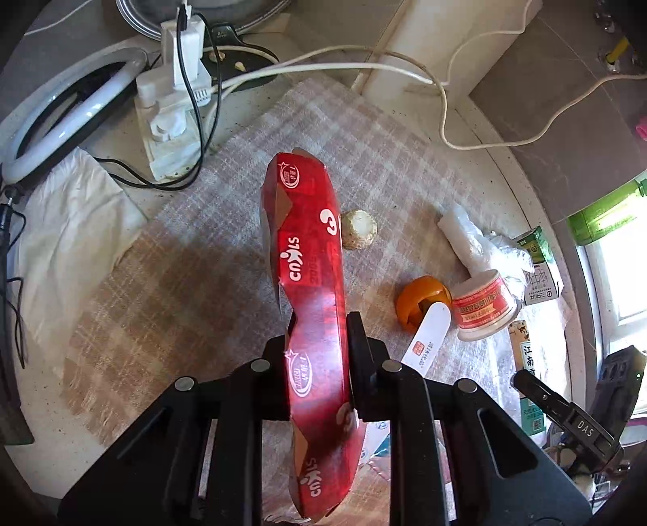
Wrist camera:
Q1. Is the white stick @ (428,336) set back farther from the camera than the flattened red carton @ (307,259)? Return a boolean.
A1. True

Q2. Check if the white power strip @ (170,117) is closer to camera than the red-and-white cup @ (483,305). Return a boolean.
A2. True

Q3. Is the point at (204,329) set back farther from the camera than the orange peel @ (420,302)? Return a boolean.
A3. False

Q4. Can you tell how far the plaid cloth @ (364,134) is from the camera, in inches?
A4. Approx. 10.7 inches

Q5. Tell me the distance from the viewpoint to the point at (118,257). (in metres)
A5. Approx. 0.148 metres

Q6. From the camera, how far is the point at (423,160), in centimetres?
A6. Approx. 29.4 centimetres

